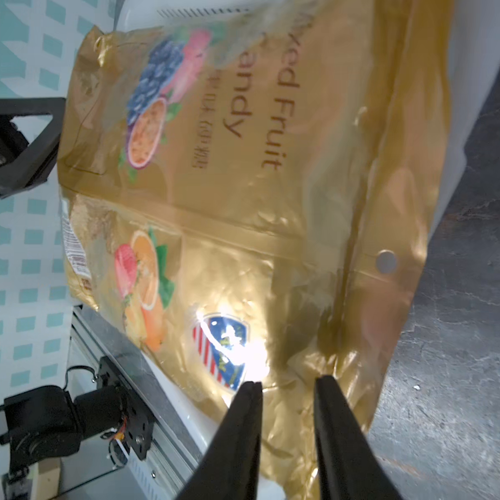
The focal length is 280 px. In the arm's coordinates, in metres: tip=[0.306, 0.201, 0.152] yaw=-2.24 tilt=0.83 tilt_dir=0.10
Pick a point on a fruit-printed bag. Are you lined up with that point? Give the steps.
Fruit-printed bag: pixel (251, 155)
Going straight down, the gripper lands at: (317, 385)
Error right in the picture: about -0.014 m
Error up in the picture: about 0.082 m
Picture right, in the arm's axes = (cos(yaw), sin(yaw)) = (cos(-2.24), sin(-2.24)) = (-0.620, -0.784)
Picture up, in the arm's axes = (-sin(yaw), cos(yaw)) = (0.784, -0.620)
Move = error right * picture right + error up * picture up = -0.014 * (-0.620, -0.784) + 0.082 * (0.784, -0.620) = (0.073, -0.040) m
New position = tip + move = (0.306, 0.201) + (0.073, -0.040) = (0.379, 0.161) m
Distance to move = sqrt(0.073^2 + (-0.040)^2) = 0.083 m
Lined up (within 0.02 m)? 0.083 >= 0.02, so no
